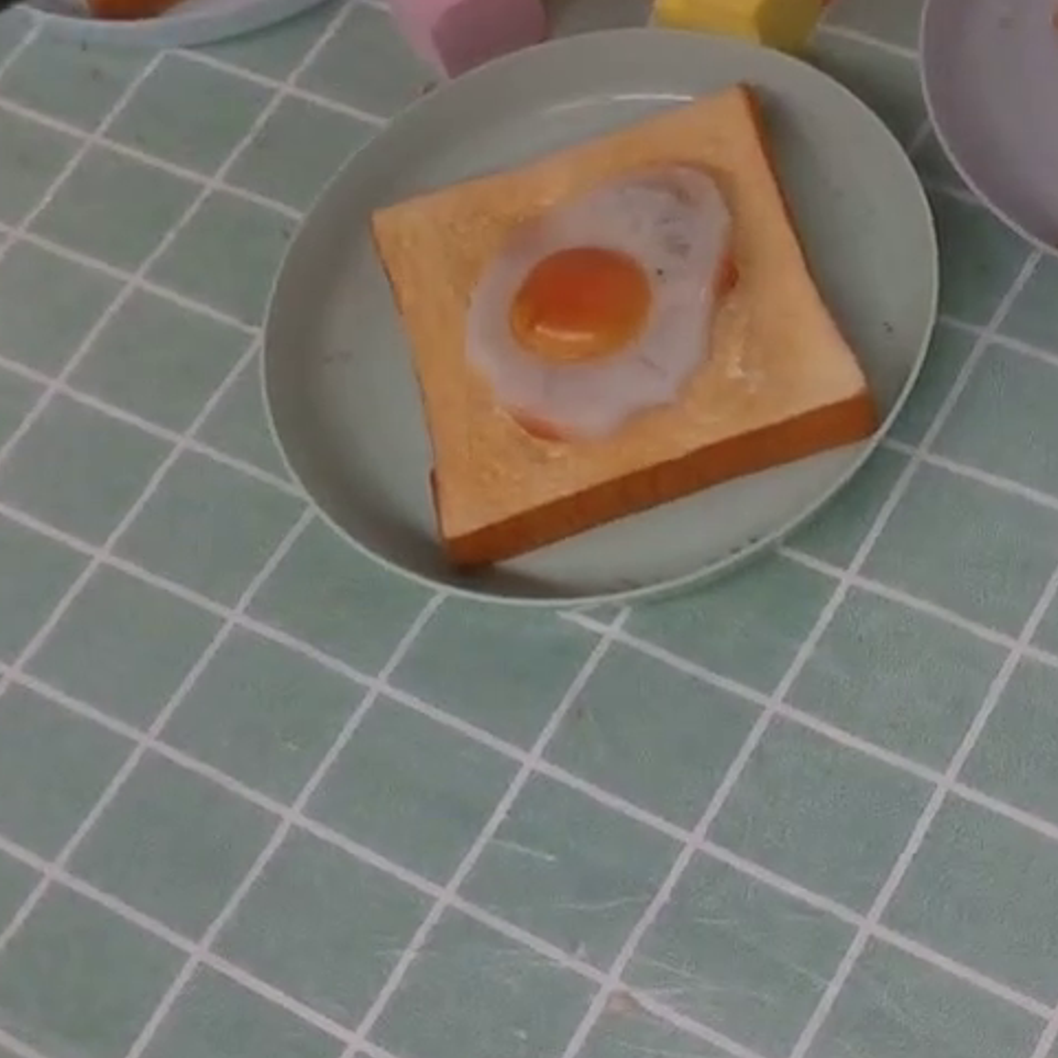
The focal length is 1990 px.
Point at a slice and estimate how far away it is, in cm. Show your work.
Position in the image: (773, 399)
Endpoints: (420, 389), (806, 260)
Size in the image = √((806 − 420)² + (389 − 260)²) = 407 px
Physical size ≈ 11.0 cm
Distance from the camera = focal length × physical size / size in the image = 1990 × 11.0 / 407 = 53.8 cm
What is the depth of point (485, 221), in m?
0.56
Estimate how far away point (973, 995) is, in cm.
45.4
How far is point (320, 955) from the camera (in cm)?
49.0
